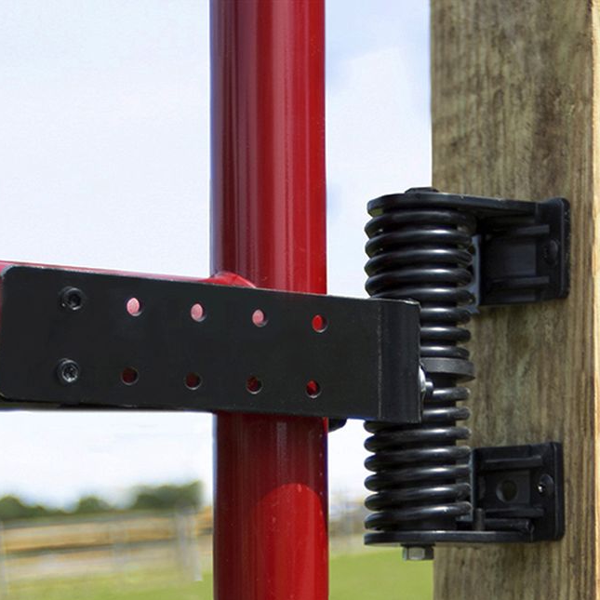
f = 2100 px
[INFO] est. distance the spring coil at (432, 444) to the black hinge plate at (206, 348): 0.140 m
[INFO] the gate hinge assembly at (321, 360) distance from lens: 0.901 m
[INFO] the black hinge plate at (206, 348) observed depth: 0.875 m
[INFO] the gate hinge assembly at (321, 360) / pixel (283, 460) distance: 0.048 m
[INFO] camera depth of the spring coil: 0.961 m
[INFO] pixel (387, 536) z distance from camera: 0.961 m
[INFO] depth of pixel (1, 332): 0.829 m
